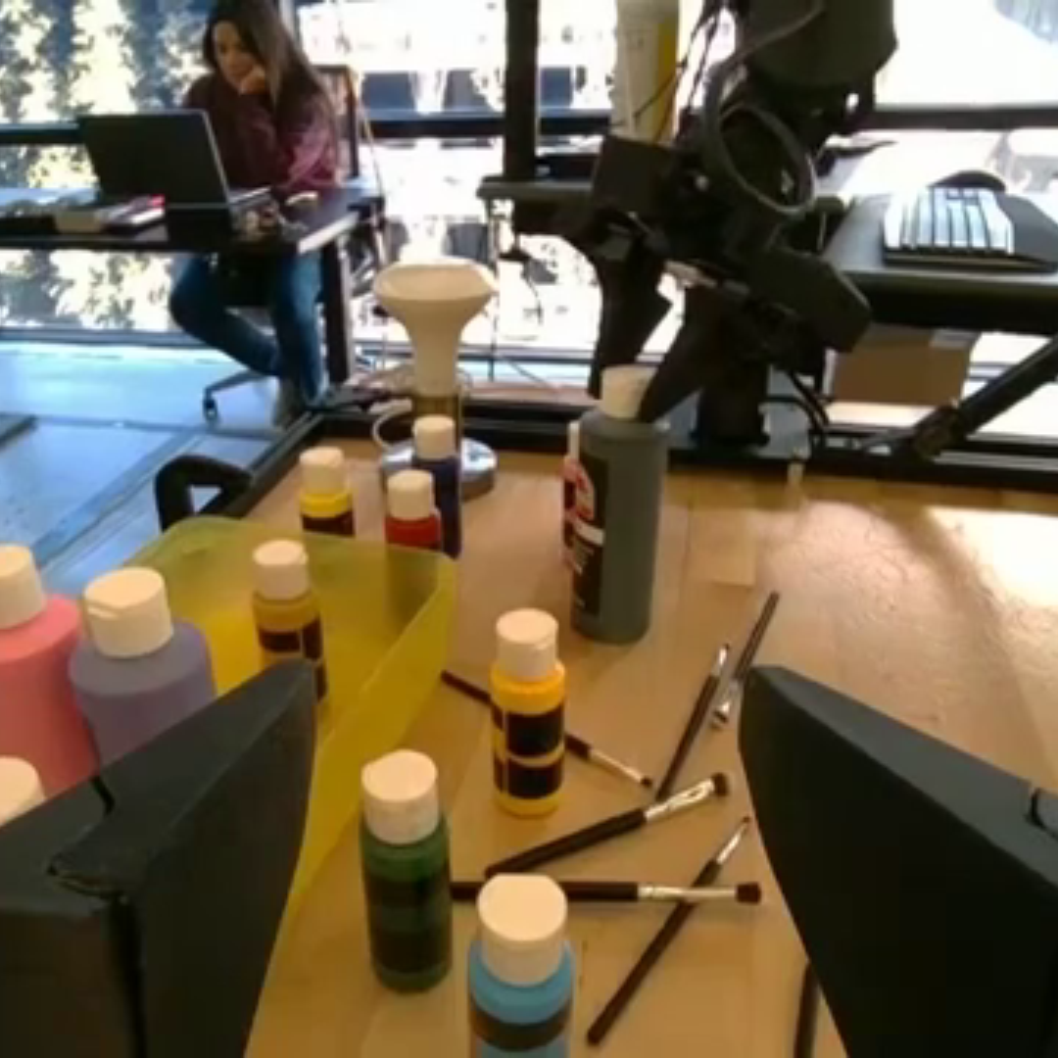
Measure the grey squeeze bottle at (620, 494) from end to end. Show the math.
Actual span ~ 16.4 cm
Edges: (613, 642), (627, 369)
Apparent span = sqrt((627 - 613)**2 + (642 - 369)**2) = 273 px
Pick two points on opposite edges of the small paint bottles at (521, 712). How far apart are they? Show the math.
Actual span ~ 3.3 cm
Edges: (492, 712), (565, 712)
Apparent span = 565 - 492 = 73 px
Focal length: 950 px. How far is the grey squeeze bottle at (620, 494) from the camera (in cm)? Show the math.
Distance = focal length * actual span / apparent span = 950 * 16.4 / 273 = 57.1 cm
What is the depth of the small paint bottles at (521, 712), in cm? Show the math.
Distance = focal length * actual span / apparent span = 950 * 3.3 / 73 = 42.9 cm
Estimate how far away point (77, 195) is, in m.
2.350
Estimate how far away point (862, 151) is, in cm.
132.1
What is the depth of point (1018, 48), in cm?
284.9
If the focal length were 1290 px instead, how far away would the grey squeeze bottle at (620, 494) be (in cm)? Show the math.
Distance = focal length * actual span / apparent span = 1290 * 16.4 / 273 = 77.5 cm
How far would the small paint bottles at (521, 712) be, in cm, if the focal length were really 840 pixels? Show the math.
Distance = focal length * actual span / apparent span = 840 * 3.3 / 73 = 38.0 cm
